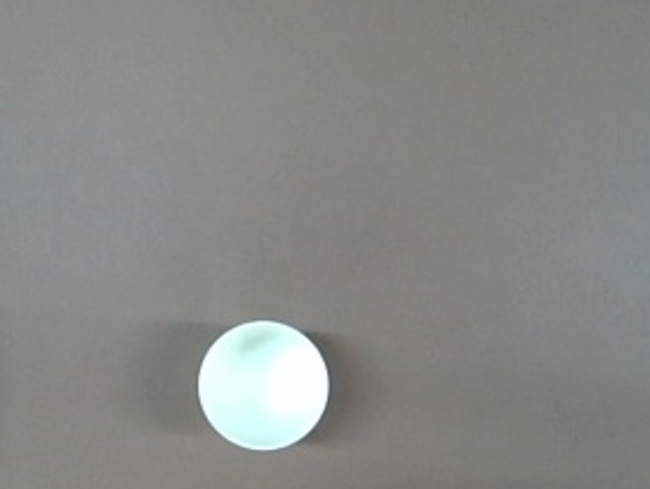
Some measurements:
The estimated depth of the surface at (x=593, y=330) from the camera is 0.619 m.
The surface at (x=349, y=47) is at a depth of 0.619 m.
In this image, the depth of the surface at (x=614, y=287) is roughly 0.621 m.
The depth of the surface at (x=443, y=58) is 0.622 m.
The depth at the surface at (x=24, y=238) is 0.603 m.
The estimated distance from the surface at (x=349, y=47) to the surface at (x=24, y=238) is 0.256 m.
The camera is separated from the surface at (x=570, y=328) by 0.618 m.
